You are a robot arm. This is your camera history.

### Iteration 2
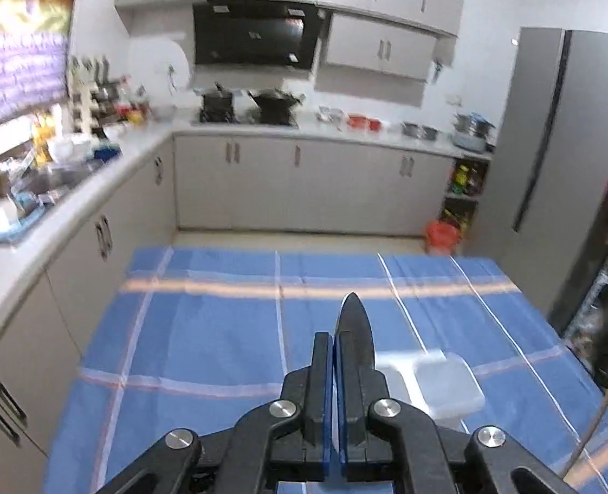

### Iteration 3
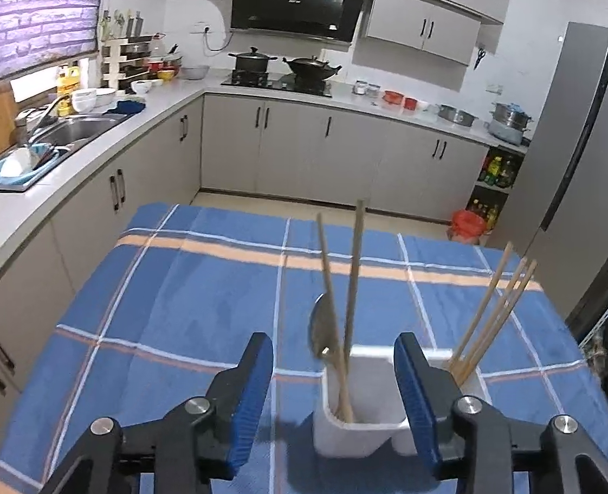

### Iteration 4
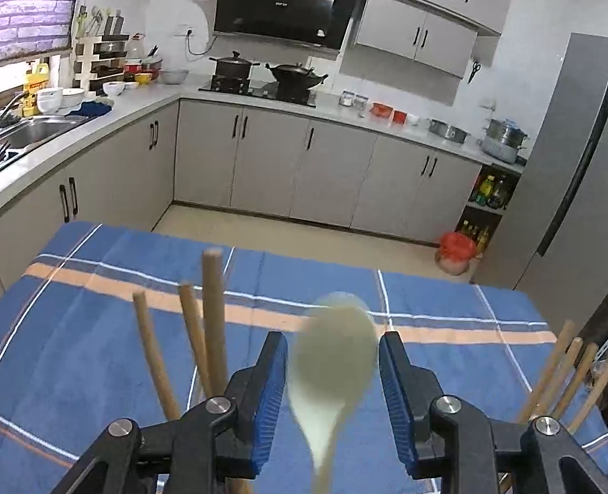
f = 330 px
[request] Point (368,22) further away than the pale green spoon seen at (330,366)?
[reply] Yes.
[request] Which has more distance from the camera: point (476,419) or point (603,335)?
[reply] point (603,335)
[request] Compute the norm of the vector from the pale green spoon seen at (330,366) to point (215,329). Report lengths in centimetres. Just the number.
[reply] 5.0
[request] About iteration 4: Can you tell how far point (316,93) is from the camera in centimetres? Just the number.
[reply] 224.7
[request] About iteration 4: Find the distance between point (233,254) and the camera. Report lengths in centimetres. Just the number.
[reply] 46.0
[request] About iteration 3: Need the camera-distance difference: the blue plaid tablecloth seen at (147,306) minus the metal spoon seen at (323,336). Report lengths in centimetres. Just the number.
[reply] 14.6
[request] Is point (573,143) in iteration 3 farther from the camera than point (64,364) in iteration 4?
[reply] Yes.
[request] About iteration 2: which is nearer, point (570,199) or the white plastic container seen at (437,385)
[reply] white plastic container seen at (437,385)
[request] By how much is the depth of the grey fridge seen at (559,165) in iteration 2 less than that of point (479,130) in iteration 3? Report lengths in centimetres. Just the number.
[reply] 90.5
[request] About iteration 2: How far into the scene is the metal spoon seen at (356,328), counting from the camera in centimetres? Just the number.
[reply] 12.1
